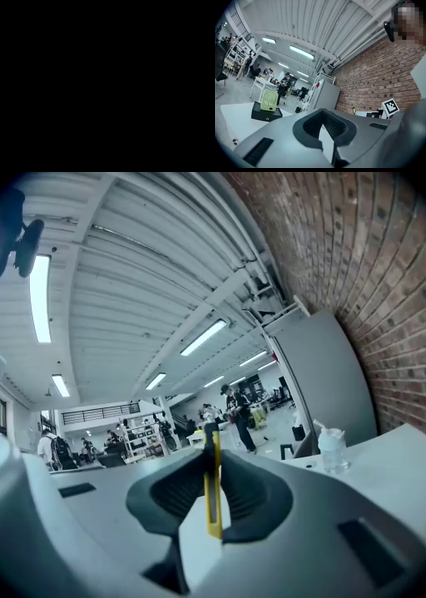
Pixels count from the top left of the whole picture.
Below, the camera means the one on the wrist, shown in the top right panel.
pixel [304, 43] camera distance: 1791 mm.
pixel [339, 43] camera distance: 1505 mm.
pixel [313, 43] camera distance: 1853 mm.
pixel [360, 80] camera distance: 916 mm.
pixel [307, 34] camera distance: 1482 mm.
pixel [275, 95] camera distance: 384 mm.
